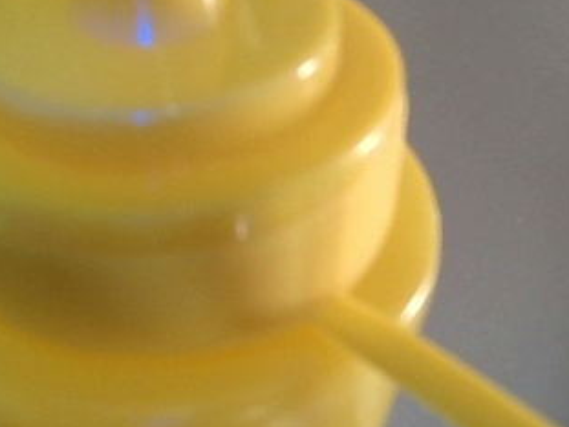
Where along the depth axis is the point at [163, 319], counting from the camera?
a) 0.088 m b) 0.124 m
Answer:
b
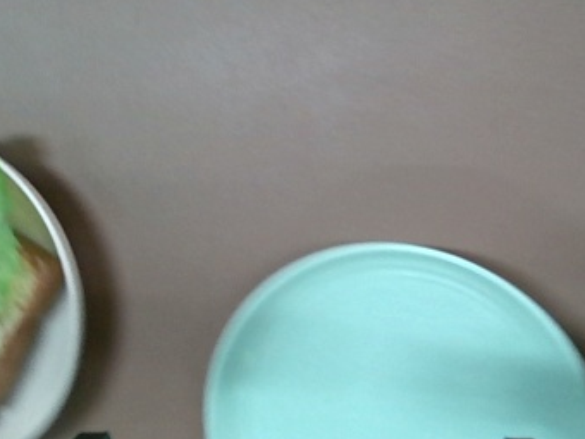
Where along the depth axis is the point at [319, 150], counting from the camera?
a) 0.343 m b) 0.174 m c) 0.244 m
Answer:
a
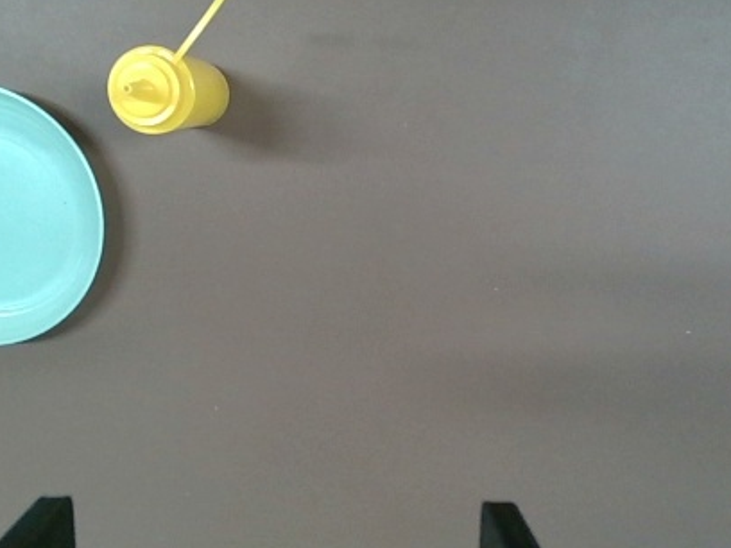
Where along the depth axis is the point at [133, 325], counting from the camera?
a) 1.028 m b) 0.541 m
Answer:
b
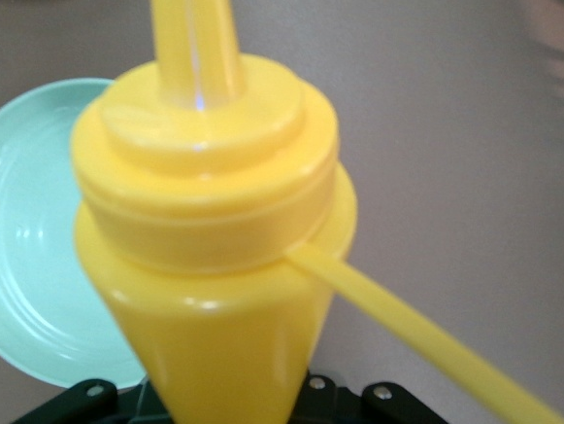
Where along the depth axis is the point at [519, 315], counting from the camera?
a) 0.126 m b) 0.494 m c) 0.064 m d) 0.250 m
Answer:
d
